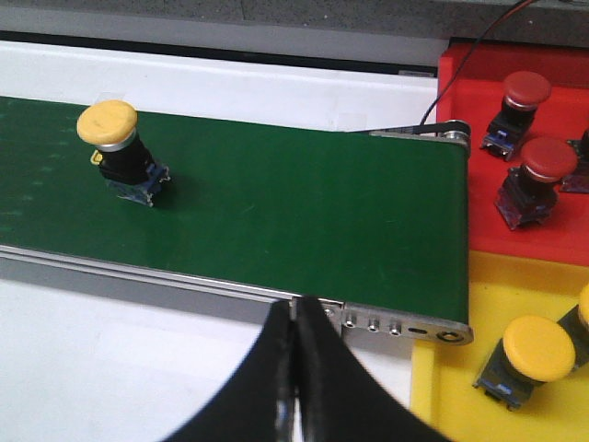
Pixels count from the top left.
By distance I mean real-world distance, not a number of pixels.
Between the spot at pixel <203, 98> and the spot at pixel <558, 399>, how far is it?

Around 0.430 meters

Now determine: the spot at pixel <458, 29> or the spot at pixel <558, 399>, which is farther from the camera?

The spot at pixel <458, 29>

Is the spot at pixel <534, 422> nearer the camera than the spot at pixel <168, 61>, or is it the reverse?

The spot at pixel <534, 422>

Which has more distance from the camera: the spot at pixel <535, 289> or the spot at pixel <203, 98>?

The spot at pixel <203, 98>

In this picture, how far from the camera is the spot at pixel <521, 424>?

Around 0.302 meters

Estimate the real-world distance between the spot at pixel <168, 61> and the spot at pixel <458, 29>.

Around 0.332 meters

